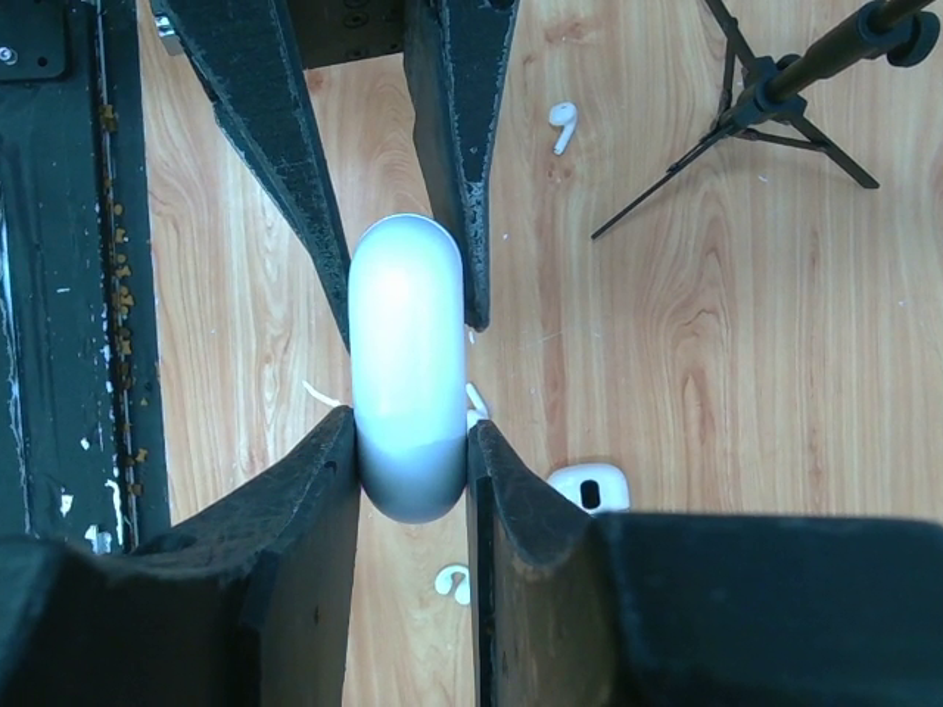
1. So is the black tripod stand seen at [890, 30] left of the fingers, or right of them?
Right
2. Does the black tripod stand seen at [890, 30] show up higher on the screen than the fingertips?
Yes
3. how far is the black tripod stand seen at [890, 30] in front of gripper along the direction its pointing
Around 0.183 metres
